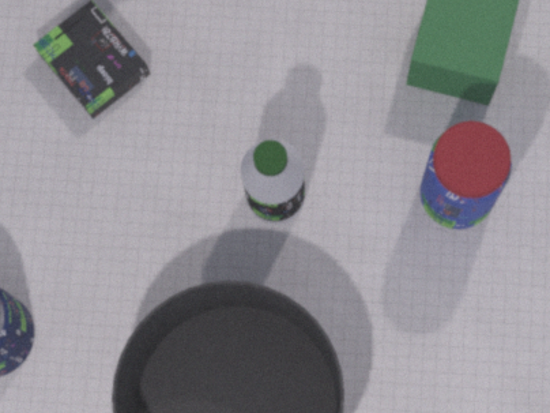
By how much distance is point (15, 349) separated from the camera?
3.890 ft

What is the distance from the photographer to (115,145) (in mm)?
1286

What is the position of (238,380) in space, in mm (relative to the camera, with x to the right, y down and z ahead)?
(-34, 165, 1225)

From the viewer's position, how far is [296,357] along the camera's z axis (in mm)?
1228

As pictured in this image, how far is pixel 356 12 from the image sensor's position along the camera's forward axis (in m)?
1.309

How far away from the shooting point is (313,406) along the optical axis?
1.217 m

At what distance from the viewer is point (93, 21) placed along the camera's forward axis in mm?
1283

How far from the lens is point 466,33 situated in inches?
48.09

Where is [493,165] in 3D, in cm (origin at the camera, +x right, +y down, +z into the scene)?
(19.1, -3.6, 112.9)

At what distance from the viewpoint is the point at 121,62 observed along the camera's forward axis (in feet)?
4.175

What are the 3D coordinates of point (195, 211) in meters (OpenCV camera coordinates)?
(-0.078, 0.005, 1.268)

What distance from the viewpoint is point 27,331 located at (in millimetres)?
1211
